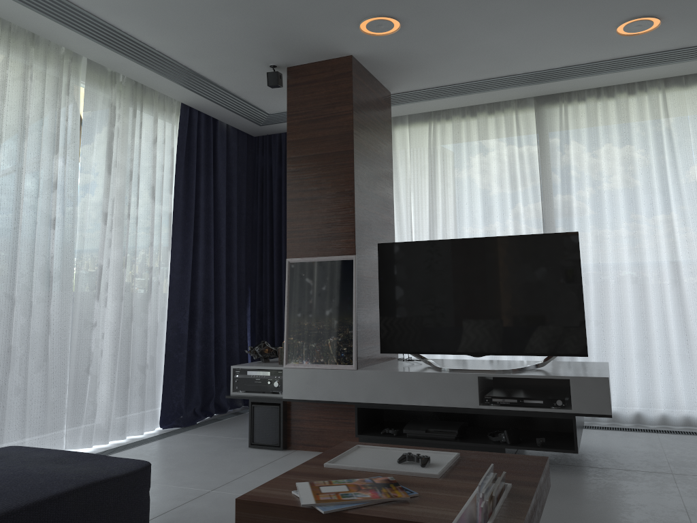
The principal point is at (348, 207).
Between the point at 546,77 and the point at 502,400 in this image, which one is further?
the point at 546,77

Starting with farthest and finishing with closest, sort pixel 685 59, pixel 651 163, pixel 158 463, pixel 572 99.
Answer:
pixel 572 99 → pixel 651 163 → pixel 685 59 → pixel 158 463

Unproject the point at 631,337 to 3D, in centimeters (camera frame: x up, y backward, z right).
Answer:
(-97, -448, 211)

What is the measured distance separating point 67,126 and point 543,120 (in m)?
3.58

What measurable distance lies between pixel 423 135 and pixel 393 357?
204cm

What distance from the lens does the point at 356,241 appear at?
3.85 m

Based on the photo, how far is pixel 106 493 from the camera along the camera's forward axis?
84.0 inches

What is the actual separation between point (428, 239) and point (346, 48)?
1.99 m

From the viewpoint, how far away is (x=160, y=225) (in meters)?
4.64

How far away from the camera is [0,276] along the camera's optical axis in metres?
3.40

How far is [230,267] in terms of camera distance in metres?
5.43

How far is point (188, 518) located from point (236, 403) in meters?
2.83

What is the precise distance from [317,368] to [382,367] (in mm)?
413

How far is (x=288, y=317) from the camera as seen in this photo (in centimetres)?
391

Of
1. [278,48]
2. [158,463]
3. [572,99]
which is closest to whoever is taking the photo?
[158,463]

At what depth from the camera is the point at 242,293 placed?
5573mm

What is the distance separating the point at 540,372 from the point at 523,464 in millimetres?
1409

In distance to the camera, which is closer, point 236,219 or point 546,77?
point 546,77

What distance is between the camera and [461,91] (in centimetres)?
475

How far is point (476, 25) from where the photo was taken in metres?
3.64

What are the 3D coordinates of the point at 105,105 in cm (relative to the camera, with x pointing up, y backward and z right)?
(71, -422, -171)

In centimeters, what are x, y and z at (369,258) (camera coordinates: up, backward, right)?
(-34, -405, 14)
